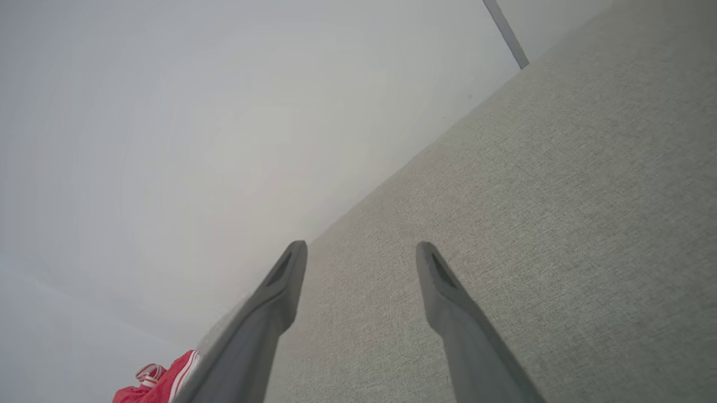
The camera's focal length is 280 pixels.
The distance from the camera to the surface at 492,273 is 194 mm.
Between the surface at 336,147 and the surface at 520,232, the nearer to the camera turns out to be the surface at 520,232.
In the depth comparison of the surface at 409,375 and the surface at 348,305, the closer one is the surface at 409,375.
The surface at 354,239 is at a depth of 360 mm.
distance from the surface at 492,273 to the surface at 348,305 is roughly 146 mm
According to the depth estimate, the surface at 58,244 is 693 mm from the camera.
